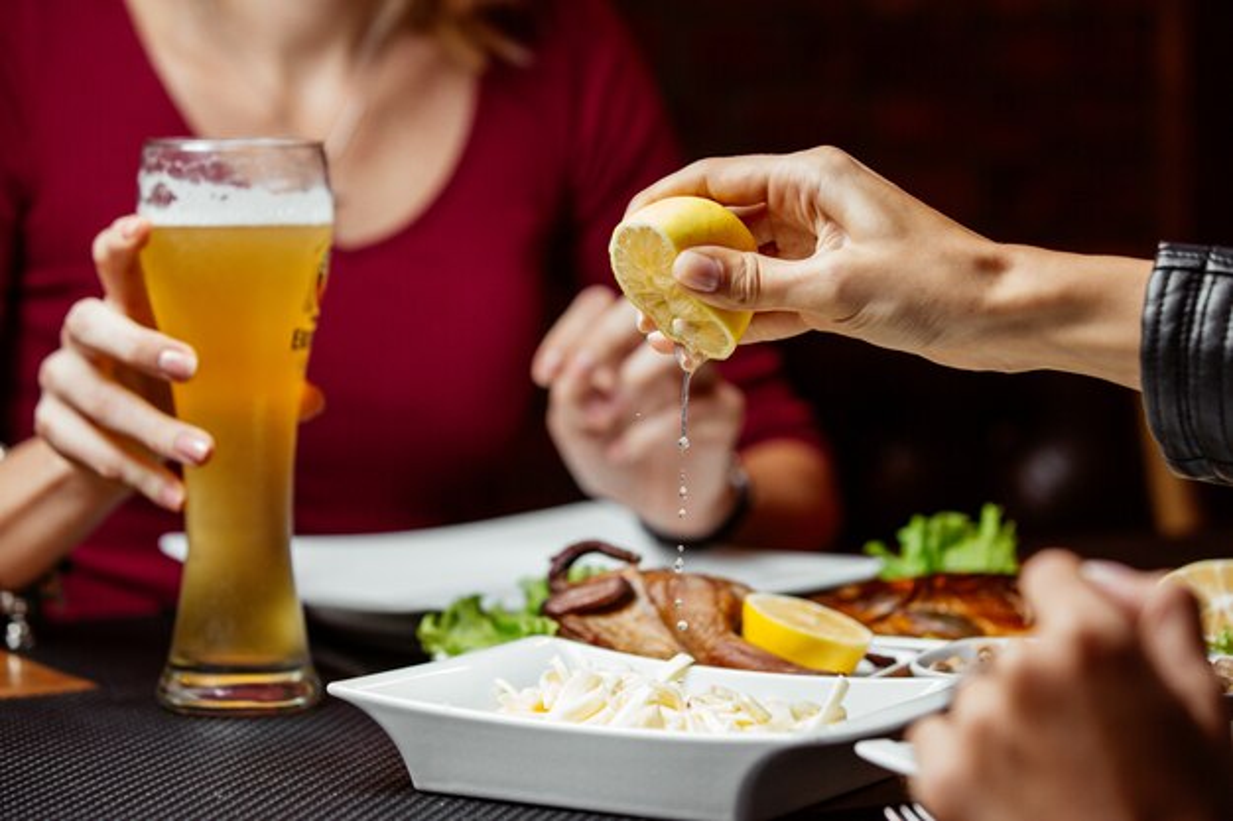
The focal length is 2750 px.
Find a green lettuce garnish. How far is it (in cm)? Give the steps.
Location: (491, 619)
Opposite edges: (420, 644), (605, 569)
Size in pixels = √((605 - 420)² + (644 - 569)²) = 200 px
True size ≈ 7.8 cm
Distance from the camera = focal length × true size / size in pixels = 2750 × 7.8 / 200 = 107.2 cm
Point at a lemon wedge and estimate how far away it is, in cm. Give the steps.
Location: (656, 280)
Opposite edges: (656, 201), (708, 357)
Size in pixels = √((708 - 656)² + (357 - 201)²) = 164 px
True size ≈ 5.7 cm
Distance from the camera = focal length × true size / size in pixels = 2750 × 5.7 / 164 = 95.6 cm
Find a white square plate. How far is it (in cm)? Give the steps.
Location: (515, 556)
Opposite edges: (172, 556), (875, 562)
Size in pixels = √((875 - 172)² + (562 - 556)²) = 703 px
True size ≈ 31.4 cm
Distance from the camera = focal length × true size / size in pixels = 2750 × 31.4 / 703 = 122.8 cm
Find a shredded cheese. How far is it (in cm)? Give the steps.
Location: (658, 701)
Opposite edges: (497, 690), (843, 713)
Size in pixels = √((843 - 497)² + (713 - 690)²) = 347 px
True size ≈ 11.5 cm
Distance from the camera = focal length × true size / size in pixels = 2750 × 11.5 / 347 = 91.1 cm
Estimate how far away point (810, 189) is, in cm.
96.4
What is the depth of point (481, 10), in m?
1.56
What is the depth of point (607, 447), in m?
1.37
